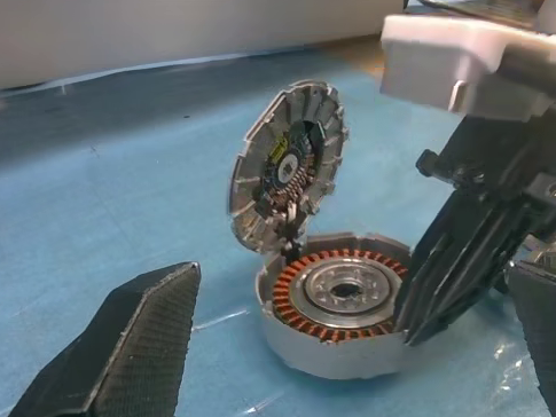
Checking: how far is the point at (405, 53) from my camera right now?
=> 5.6 in
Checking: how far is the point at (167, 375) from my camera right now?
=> 3.3 in
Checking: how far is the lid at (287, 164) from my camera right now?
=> 8.6 in
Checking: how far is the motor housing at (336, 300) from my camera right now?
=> 8.4 in
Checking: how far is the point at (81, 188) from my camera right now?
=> 14.9 in
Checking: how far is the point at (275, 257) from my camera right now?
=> 9.3 in
